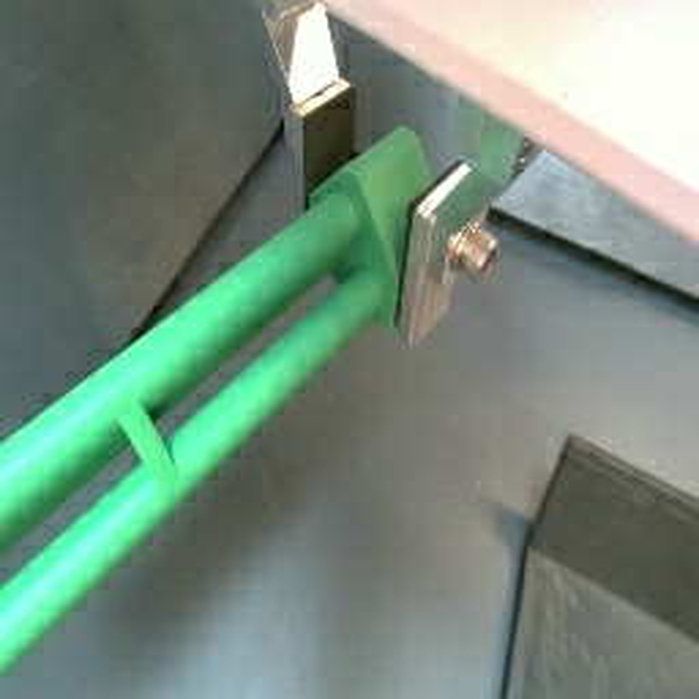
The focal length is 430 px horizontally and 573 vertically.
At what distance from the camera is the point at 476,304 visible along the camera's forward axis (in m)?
0.248

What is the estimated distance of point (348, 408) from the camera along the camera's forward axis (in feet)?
0.710

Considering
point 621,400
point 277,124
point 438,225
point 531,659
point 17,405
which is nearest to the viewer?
point 438,225

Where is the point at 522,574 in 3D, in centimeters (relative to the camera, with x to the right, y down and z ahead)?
(7.7, 7.1, 18.0)

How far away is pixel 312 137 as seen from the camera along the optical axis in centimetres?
13.9

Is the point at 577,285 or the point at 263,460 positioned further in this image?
the point at 577,285

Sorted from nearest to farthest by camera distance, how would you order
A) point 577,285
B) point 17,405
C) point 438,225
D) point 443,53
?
point 443,53, point 438,225, point 17,405, point 577,285

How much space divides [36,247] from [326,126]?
0.144 m

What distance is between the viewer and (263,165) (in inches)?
11.51

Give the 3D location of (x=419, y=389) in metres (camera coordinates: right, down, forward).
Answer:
(0.040, 0.014, 0.223)

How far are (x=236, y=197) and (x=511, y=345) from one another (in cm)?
18.3

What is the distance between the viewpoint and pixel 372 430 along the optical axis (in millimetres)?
212

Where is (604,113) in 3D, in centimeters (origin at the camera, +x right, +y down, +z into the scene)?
(3.8, -2.6, 6.0)

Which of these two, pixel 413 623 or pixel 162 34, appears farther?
pixel 162 34

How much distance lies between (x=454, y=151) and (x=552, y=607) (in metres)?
0.200

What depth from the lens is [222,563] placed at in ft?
0.597

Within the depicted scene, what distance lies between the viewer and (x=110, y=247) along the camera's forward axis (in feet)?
0.706

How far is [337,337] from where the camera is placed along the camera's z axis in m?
0.132

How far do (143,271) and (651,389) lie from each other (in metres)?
0.276

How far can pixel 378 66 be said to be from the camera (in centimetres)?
27.8

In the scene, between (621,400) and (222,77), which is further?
(222,77)

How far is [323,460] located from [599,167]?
16.0 centimetres

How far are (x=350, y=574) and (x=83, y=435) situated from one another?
12.1cm
